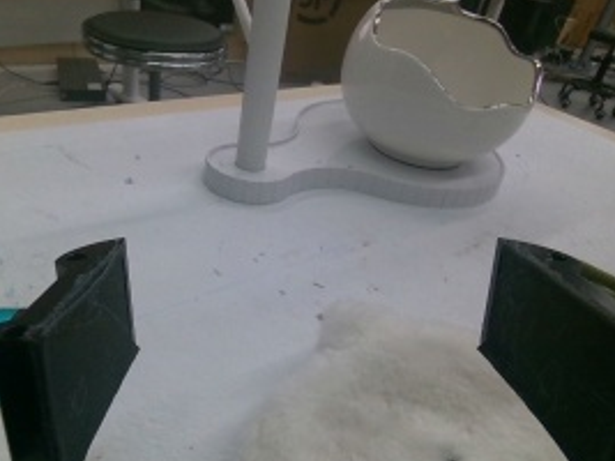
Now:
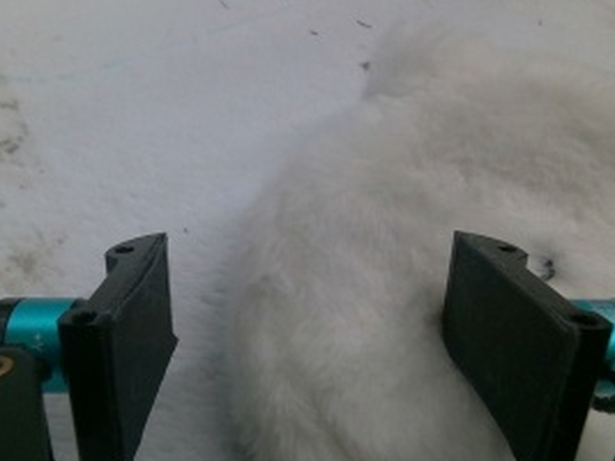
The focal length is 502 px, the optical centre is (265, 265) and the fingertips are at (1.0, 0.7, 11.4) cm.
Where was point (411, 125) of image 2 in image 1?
[348, 369]
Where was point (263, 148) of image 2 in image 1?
[247, 382]
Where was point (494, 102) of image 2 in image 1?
[402, 353]
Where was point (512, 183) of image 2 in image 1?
[420, 407]
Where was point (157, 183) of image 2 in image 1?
[169, 410]
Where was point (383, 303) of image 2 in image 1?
out of view
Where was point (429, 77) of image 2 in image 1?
[358, 336]
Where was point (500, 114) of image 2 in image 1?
[407, 360]
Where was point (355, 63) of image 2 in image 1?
[312, 315]
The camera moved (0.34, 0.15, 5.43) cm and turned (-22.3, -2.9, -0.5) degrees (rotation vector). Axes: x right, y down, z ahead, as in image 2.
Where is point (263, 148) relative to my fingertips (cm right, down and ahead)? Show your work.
Match in image 1: (247, 382)
Lens distortion: small
With the camera's turn undone = (247, 382) rotated by (22.3, 2.9, 0.5) degrees = (273, 184)
Disparity in y = 184 - 148 = 36 px
Pixels from centre = 184 - 265 = -81 px
Depth = (focal length · move down - pixels from centre · move ahead) / disparity = (502 · 0.15 - (-81) · 5.43) / 36 = (75.3 - (-439.83)) / 36 = 515.13 / 36 = 14.3 cm
Right of the camera = (x - centre x) · depth / focal length = (263 - 265) · 14.3 / 502 = -0.1 cm
Down from the camera = (y - centre y) · depth / focal length = (148 - 265) · 14.3 / 502 = -3.3 cm
From the fingertips = (right, down, depth) - fingertips = (-0.1, -3.3, 14.3) - (1.0, 0.7, 11.4) = (-1.1, -4.0, 2.9) cm
Would closing now pinch that exact spot? no
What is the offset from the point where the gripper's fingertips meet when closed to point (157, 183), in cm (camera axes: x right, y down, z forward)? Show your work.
Match in image 1: (169, 410)
Lens distortion: small
With the camera's turn undone = (169, 410) rotated by (22.3, 2.9, 0.5) degrees = (198, 209)
Disparity in x = 198 - 157 = 41 px
Pixels from centre = 198 - 265 = -67 px
Depth = (focal length · move right - pixels from centre · move ahead) / disparity = (502 · 0.34 - (-67) · 5.43) / 41 = (170.68 - (-363.81)) / 41 = 534.49 / 41 = 13.0 cm
Right of the camera = (x - centre x) · depth / focal length = (157 - 265) · 13.0 / 502 = -2.8 cm
Down from the camera = (y - centre y) · depth / focal length = (183 - 265) · 13.0 / 502 = -2.1 cm
From the fingertips = (right, down, depth) - fingertips = (-2.8, -2.1, 13.0) - (1.0, 0.7, 11.4) = (-3.8, -2.8, 1.6) cm
Would closing now pinch that exact spot? no
